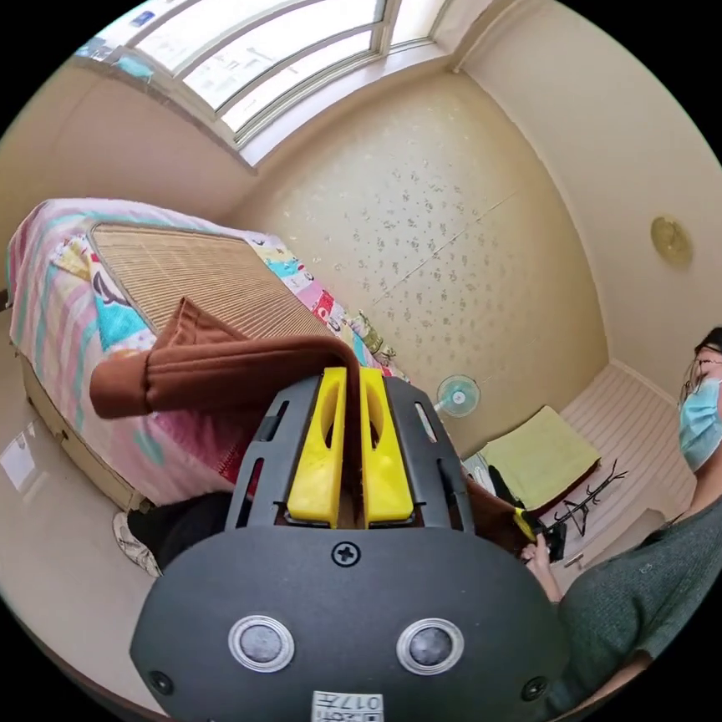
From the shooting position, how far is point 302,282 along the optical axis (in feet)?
5.12

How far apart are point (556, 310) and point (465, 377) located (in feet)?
4.58

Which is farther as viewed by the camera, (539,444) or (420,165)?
(539,444)

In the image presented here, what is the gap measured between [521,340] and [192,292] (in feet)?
8.75

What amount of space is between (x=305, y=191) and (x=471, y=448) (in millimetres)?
3225

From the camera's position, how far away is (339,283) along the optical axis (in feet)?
6.39

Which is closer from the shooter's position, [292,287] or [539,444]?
[292,287]

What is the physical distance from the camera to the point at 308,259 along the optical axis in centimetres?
185.9

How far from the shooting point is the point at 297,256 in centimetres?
184.3

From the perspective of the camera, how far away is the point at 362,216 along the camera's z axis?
1732 mm

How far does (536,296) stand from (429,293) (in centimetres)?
120.0

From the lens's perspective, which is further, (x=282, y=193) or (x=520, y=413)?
(x=520, y=413)

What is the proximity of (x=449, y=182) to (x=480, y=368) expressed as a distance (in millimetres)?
1775

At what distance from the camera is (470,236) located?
5.907 feet

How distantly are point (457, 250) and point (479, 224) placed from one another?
0.34 m

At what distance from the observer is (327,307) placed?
1669 millimetres

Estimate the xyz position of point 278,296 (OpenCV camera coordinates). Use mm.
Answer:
(-389, -309, 1058)

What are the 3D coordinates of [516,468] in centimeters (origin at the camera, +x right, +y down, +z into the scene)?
(173.8, 117.5, 213.3)

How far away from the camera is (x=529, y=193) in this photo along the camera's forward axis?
1.61 meters

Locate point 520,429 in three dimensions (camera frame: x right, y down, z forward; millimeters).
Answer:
(1963, 826, 2441)

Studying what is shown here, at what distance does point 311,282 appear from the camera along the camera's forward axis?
5.752 ft
